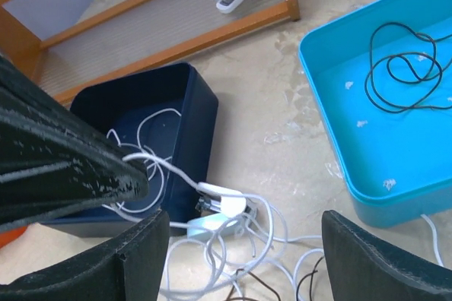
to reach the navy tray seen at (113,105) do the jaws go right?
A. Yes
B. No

B.

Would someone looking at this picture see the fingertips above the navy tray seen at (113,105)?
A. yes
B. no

B.

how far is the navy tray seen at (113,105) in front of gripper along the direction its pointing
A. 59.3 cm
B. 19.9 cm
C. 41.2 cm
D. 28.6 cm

D.

